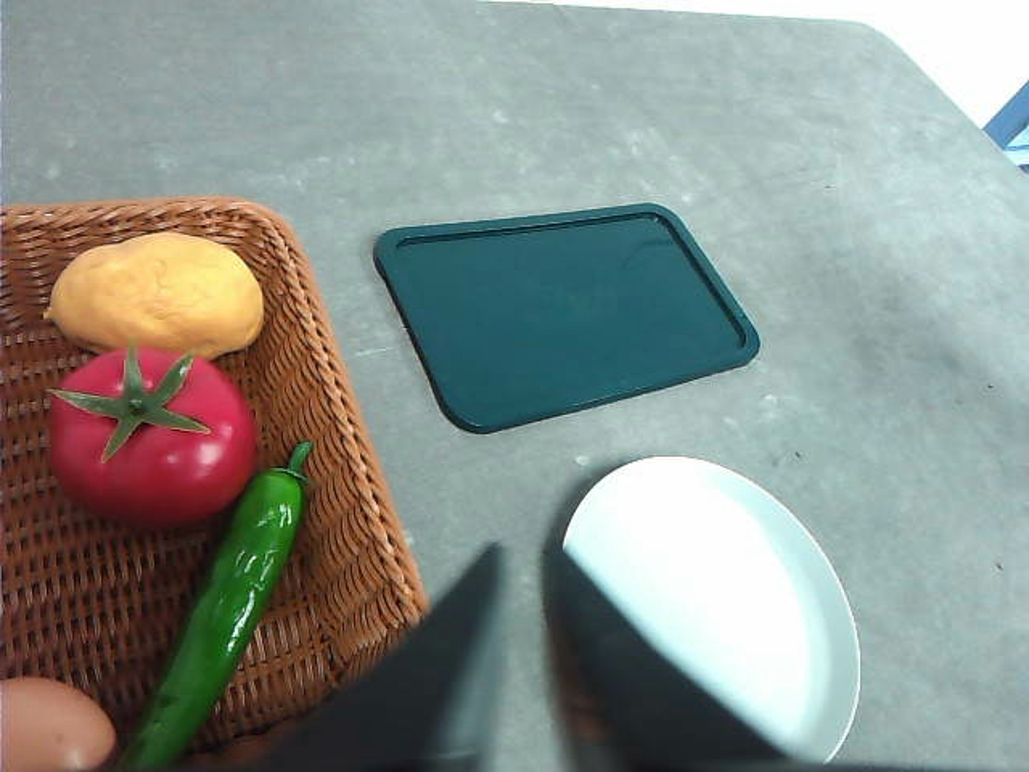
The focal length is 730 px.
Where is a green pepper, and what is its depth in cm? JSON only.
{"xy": [251, 555], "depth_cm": 32.1}
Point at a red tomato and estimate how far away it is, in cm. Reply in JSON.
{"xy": [169, 475], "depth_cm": 29.8}
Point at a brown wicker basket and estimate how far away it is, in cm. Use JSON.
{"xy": [98, 594], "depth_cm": 32.4}
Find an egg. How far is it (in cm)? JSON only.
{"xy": [55, 730], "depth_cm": 25.9}
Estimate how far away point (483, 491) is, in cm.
42.5
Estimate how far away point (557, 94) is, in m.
0.684
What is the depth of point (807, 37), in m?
0.946
